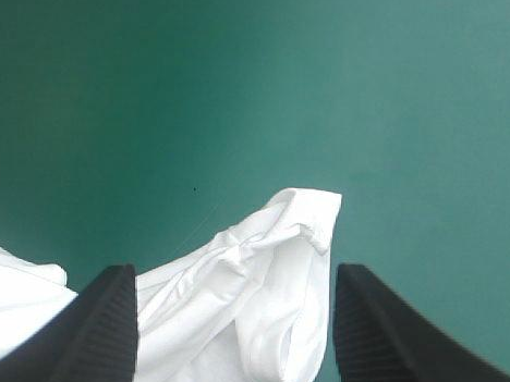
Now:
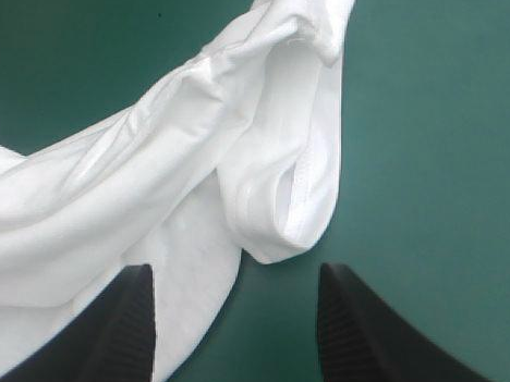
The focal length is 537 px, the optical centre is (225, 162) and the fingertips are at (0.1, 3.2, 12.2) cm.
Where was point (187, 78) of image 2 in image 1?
[222, 261]
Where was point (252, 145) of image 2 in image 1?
[262, 302]
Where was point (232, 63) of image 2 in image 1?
[254, 252]
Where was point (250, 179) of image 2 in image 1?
[261, 332]
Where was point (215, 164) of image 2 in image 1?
[234, 317]
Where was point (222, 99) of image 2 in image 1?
[245, 275]
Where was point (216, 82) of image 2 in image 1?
[241, 264]
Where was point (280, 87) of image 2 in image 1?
[284, 259]
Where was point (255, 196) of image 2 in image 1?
[264, 347]
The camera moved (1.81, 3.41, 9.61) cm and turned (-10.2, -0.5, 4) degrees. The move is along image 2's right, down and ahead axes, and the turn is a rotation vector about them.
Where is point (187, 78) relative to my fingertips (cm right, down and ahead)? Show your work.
In image 1: (222, 261)
Lens distortion: small
With the camera's turn undone = (222, 261) rotated by (10.2, 0.5, -4) degrees = (230, 164)
Shift in y = 164 - 78 = 86 px
Pixels from centre = 164 - 162 = 2 px
Depth = (focal length * move down - pixels from centre * move ahead) / shift = (537 * 3.41 - 2 * 9.61) / 86 = (1831.17 - 19.22) / 86 = 1811.95 / 86 = 21.1 cm
Right of the camera = (x - centre x) * depth / focal length = (187 - 225) * 21.1 / 537 = -1.5 cm
Down from the camera = (y - centre y) * depth / focal length = (78 - 162) * 21.1 / 537 = -3.3 cm
From the fingertips = (right, down, depth) - fingertips = (-1.5, -3.3, 21.1) - (0.1, 3.2, 12.2) = (-1.6, -6.5, 8.9) cm
If I closed now, would that point be between the fingertips? no
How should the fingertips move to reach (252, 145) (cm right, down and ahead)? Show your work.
In image 1: (262, 302)
Lens distortion: small
With the camera's turn undone = (262, 302) rotated by (10.2, 0.5, -4) degrees = (272, 201)
Shift in y = 201 - 145 = 56 px
Pixels from centre = 201 - 162 = 39 px
Depth = (focal length * move down - pixels from centre * move ahead) / shift = (537 * 3.41 - 39 * 9.61) / 56 = (1831.17 - 374.79) / 56 = 1456.38 / 56 = 26.0 cm
Right of the camera = (x - centre x) * depth / focal length = (252 - 225) * 26.0 / 537 = 1.3 cm
Down from the camera = (y - centre y) * depth / focal length = (145 - 162) * 26.0 / 537 = -0.8 cm
From the fingertips = (right, down, depth) - fingertips = (1.3, -0.8, 26.0) - (0.1, 3.2, 12.2) = (1.2, -4.0, 13.8) cm
If I closed now, would that point be between the fingertips? no
